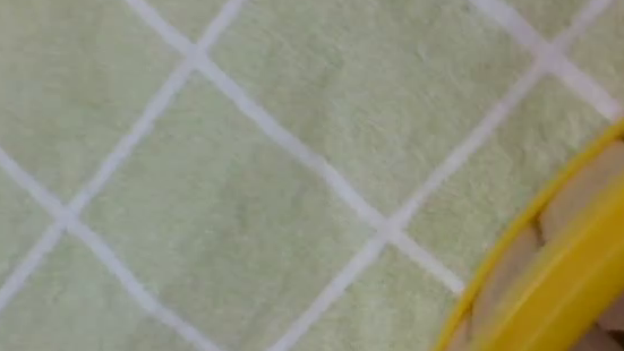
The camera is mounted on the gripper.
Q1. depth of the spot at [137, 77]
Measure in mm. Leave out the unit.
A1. 192

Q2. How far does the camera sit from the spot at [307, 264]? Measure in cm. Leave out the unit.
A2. 18.9

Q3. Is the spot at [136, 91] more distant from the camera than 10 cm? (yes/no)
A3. yes

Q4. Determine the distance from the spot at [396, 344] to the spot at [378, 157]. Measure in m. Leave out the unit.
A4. 0.034

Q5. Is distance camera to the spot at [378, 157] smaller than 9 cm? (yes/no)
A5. no

